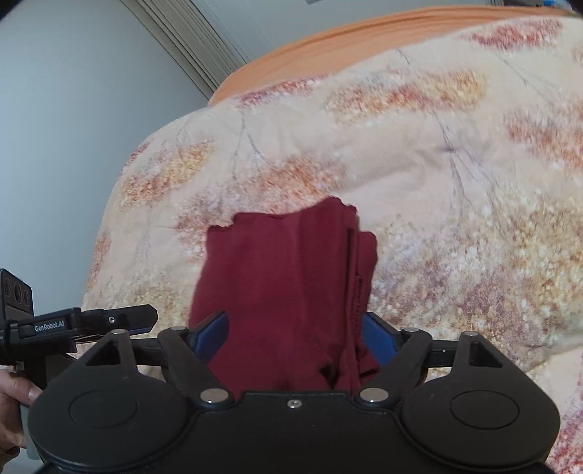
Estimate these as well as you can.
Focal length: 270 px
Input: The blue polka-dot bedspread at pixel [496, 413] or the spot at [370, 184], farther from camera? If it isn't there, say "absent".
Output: absent
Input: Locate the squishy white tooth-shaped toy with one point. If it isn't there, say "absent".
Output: absent
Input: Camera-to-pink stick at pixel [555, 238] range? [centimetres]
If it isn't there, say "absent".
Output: absent
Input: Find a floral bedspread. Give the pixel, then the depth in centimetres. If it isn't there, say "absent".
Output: [455, 164], 26.9 centimeters
